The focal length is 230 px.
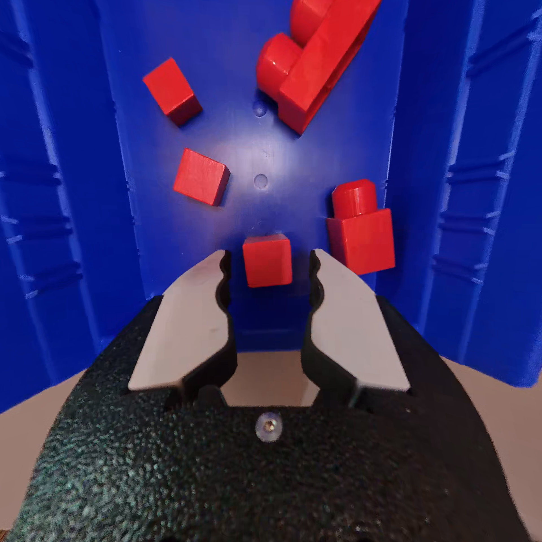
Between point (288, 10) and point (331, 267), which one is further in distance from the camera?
point (288, 10)

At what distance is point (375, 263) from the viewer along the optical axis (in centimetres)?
14.7

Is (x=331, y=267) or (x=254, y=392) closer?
(x=331, y=267)

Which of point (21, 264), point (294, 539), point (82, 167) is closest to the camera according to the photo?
point (294, 539)

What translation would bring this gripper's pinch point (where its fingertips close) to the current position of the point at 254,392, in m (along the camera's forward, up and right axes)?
(0.066, -0.123, -0.015)

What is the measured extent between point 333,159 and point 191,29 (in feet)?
0.376

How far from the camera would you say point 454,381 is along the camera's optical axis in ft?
0.203

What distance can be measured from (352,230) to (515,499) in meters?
0.402

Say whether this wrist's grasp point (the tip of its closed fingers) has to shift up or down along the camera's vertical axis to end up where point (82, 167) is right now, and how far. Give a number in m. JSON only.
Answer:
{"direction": "up", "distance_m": 0.044}

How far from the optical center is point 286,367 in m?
0.204

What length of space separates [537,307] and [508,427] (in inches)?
10.18

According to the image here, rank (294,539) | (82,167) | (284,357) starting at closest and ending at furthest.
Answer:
(294,539) < (82,167) < (284,357)

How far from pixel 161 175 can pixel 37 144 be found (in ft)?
0.208

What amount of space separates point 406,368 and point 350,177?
0.138 meters

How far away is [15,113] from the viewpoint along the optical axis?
9.0 cm

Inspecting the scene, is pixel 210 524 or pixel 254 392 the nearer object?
pixel 210 524

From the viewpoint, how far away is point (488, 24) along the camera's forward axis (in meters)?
0.098

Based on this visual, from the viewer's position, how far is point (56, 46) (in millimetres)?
106

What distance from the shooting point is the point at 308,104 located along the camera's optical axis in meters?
0.120

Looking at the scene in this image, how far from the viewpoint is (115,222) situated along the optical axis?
144 millimetres

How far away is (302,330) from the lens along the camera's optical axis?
0.149 m

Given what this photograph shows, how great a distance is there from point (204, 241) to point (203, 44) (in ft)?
0.393

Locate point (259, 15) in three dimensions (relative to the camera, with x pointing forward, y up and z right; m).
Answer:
(0.135, 0.152, -0.007)

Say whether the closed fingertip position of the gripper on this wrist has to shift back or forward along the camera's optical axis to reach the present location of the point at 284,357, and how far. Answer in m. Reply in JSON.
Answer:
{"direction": "forward", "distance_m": 0.059}

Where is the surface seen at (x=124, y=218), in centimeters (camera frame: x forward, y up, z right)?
(15.2, 3.5, -9.8)

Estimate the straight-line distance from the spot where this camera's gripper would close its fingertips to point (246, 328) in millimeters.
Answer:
60

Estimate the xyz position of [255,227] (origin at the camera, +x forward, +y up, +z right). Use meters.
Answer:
(0.168, 0.032, -0.012)
